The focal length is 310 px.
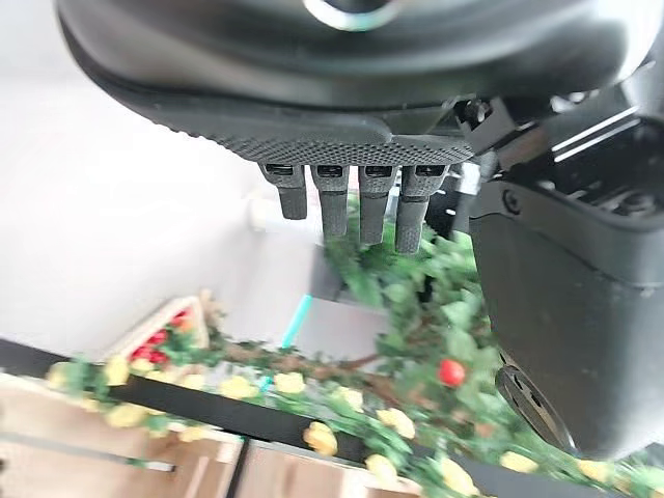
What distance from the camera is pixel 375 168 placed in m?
0.116

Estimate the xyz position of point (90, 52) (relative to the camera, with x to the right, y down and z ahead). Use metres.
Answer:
(-0.043, -0.034, 0.051)

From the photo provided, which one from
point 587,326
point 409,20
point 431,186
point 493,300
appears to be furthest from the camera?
point 431,186

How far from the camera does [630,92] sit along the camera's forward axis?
0.174 feet

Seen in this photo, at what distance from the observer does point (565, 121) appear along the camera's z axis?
5.5cm

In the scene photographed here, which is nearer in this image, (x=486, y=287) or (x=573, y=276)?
(x=573, y=276)

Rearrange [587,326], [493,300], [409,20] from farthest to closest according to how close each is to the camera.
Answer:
[493,300] > [587,326] > [409,20]

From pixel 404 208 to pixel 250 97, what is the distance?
115 millimetres

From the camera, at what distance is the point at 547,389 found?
3.42 inches

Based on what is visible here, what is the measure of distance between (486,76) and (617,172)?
0.029m

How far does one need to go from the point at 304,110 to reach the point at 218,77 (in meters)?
0.015

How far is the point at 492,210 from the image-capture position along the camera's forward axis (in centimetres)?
7.2

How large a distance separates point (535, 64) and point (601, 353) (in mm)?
56

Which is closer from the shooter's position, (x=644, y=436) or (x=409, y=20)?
(x=409, y=20)

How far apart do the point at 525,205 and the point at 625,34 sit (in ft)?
0.094

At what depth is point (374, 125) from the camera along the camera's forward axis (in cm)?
6.1

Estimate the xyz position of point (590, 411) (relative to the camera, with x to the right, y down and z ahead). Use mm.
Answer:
(59, 37, 76)

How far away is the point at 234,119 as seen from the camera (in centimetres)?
6.0

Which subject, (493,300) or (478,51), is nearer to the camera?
(478,51)

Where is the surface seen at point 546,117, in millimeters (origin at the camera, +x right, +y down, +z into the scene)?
(34, -25, 55)

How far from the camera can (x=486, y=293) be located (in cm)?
9.0

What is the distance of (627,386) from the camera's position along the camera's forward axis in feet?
0.216

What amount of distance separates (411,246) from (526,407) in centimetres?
9.3
